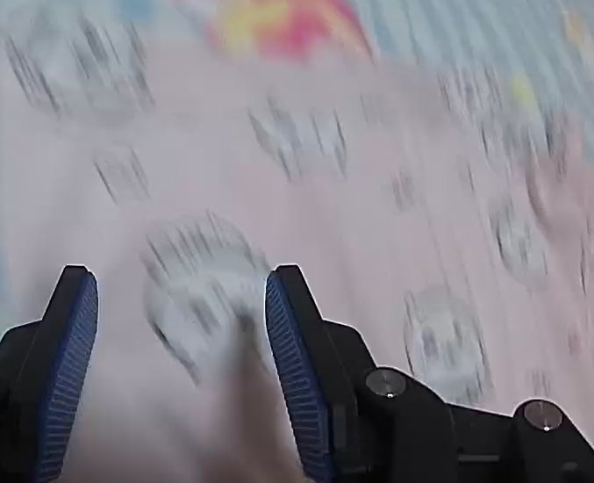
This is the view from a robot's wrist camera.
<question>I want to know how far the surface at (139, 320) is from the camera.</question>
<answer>approximately 12.4 cm</answer>
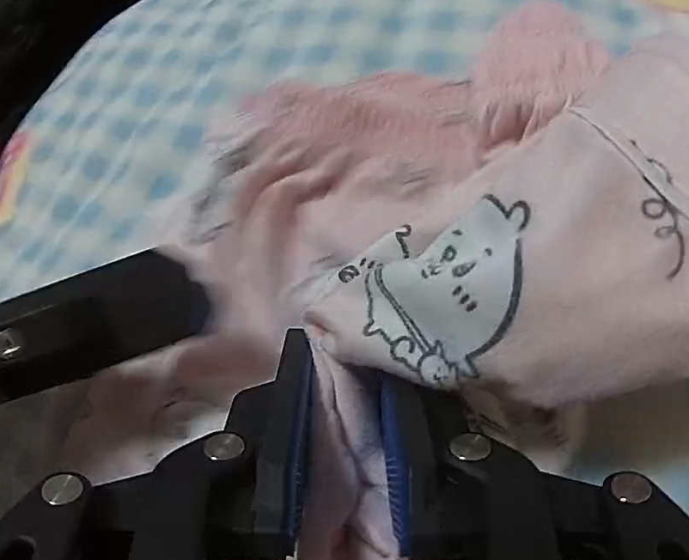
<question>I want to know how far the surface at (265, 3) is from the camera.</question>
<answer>approximately 28.8 cm</answer>
